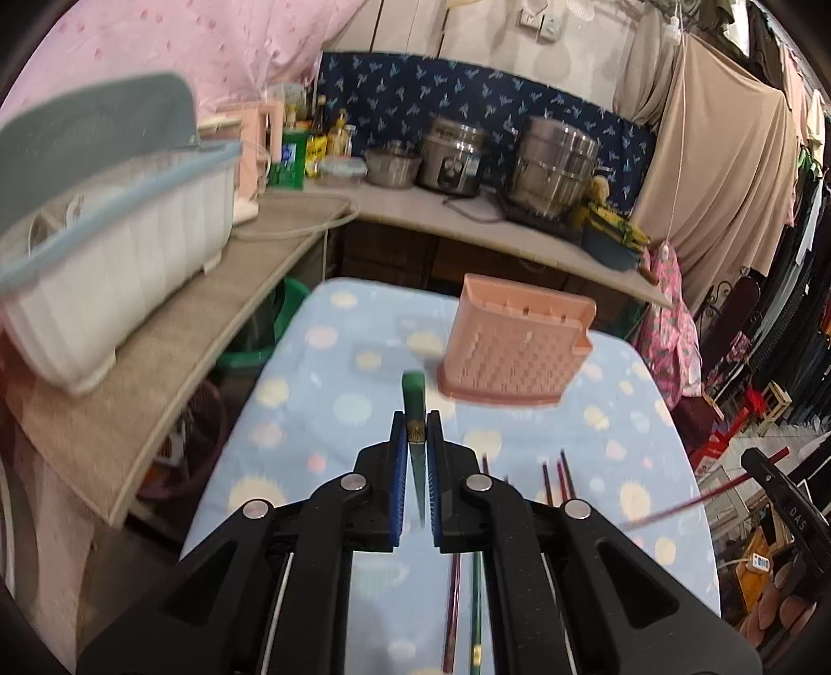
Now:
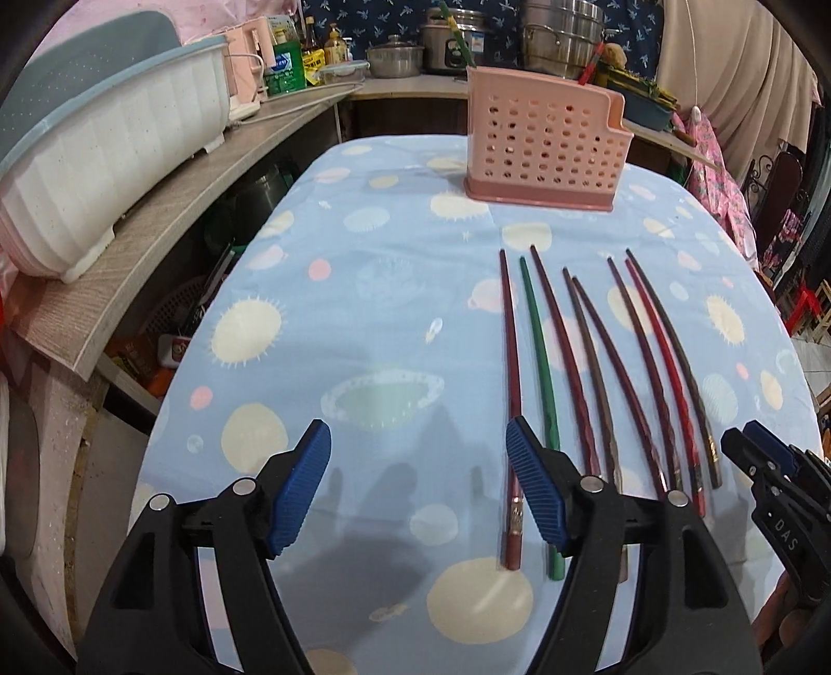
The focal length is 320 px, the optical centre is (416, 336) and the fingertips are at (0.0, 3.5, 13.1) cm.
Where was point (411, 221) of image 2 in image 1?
[388, 419]
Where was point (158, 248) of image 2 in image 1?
[170, 416]
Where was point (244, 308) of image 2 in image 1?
[253, 486]
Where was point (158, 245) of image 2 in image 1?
[170, 414]
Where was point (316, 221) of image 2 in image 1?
[308, 399]
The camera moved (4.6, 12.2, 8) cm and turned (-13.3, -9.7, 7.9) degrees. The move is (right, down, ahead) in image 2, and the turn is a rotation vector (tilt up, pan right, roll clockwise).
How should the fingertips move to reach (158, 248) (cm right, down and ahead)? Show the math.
Match in image 1: (170, 416)
Lens distortion: too large to triangulate
Depth ≈ 20.8 cm
Right of the camera ≈ -23.1 cm
Down from the camera ≈ -7.9 cm
Offset = (right, down, depth) − fingertips = (-23.1, -7.9, 20.8) − (0.0, 3.5, 13.1) = (-23.1, -11.4, 7.7) cm
Between the fingers? no
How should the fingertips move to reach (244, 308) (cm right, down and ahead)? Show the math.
Match in image 1: (253, 486)
Lens distortion: too large to triangulate
Depth ≈ 23.8 cm
Right of the camera ≈ -14.3 cm
Down from the camera ≈ -2.3 cm
Offset = (right, down, depth) − fingertips = (-14.3, -2.3, 23.8) − (0.0, 3.5, 13.1) = (-14.3, -5.8, 10.7) cm
Between the fingers? no
